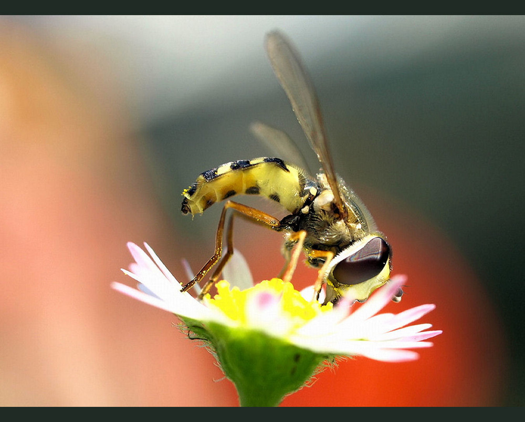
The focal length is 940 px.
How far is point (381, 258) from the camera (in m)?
0.039
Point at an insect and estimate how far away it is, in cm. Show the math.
Location: (301, 197)
Edges: (265, 37), (358, 300)
Size in the image = √((358 - 265)² + (300 - 37)²) = 279 px
Physical size ≈ 1.2 cm
Distance = focal length · physical size / size in the image = 940 · 1.2 / 279 = 4.0 cm
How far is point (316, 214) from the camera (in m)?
0.043
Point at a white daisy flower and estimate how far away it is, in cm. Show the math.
Location: (279, 324)
Edges: (111, 285), (431, 345)
Size in the image = √((431 - 111)² + (345 - 285)²) = 326 px
Physical size ≈ 1.2 cm
Distance = focal length · physical size / size in the image = 940 · 1.2 / 326 = 3.5 cm
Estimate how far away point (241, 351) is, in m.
0.035
